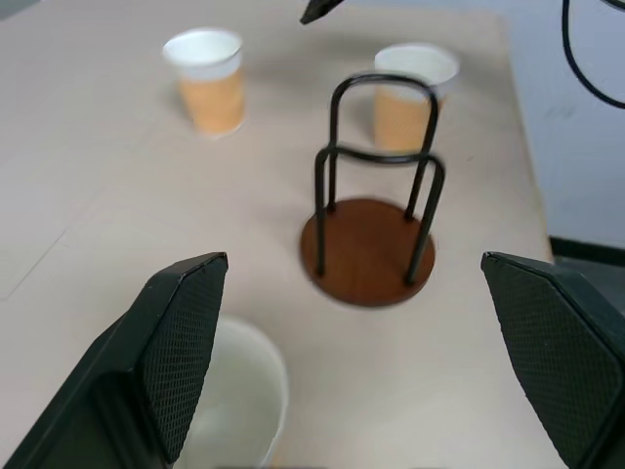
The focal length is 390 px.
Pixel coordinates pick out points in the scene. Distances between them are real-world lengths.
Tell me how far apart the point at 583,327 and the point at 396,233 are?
244mm

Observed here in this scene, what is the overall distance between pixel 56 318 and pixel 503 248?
0.339 metres

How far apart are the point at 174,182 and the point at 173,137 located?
0.072 metres

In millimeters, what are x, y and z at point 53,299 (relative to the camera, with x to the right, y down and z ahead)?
(-191, 46, 279)

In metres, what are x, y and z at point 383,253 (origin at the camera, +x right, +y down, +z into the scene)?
(0.053, 0.013, 0.294)

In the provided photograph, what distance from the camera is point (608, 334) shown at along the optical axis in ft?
0.202

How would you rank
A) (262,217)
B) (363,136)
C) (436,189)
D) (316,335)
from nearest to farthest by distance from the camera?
(436,189), (316,335), (262,217), (363,136)

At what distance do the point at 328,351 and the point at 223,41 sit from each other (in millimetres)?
317

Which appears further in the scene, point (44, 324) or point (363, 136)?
point (363, 136)

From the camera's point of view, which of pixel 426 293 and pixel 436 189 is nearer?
pixel 436 189

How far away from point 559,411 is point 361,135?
1.176ft

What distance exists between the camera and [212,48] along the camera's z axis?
0.384m

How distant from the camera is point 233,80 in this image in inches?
14.57

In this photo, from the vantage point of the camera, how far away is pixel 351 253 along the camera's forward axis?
29.4 centimetres

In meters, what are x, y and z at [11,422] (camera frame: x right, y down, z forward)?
(-0.180, 0.111, 0.226)

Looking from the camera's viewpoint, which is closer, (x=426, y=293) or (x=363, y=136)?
(x=426, y=293)

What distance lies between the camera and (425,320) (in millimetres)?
267

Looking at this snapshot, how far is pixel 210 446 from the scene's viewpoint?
0.698ft

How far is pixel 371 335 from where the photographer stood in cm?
26.0

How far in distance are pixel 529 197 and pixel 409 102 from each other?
0.138 m

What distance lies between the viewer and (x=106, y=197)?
0.347m

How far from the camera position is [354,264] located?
0.288m

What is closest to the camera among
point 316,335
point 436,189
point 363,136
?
point 436,189
